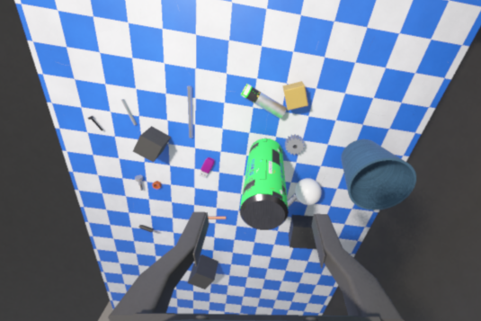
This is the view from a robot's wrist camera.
**What is the remaining forward travel for the fingers to reach the gear at (294, 144)?**
approx. 20 cm

**Going 4 cm along the direction the fingers point: short of the can at (264, 187) still? True or false?**
true

**What is the block at (295, 95)'s position relative to the fingertips, in the tool frame?**
4 cm to the right, 2 cm up and 18 cm forward

**With respect to the TCP, which is closer, the battery at (263, 101) or the plug at (207, 167)?**
the battery

**Determine whether the driver bit at (190, 111) is within 10 cm of the end-effector fingertips. True or false?**
false

**Measure the gap from the fingertips to the ball at (307, 191).**
approx. 23 cm

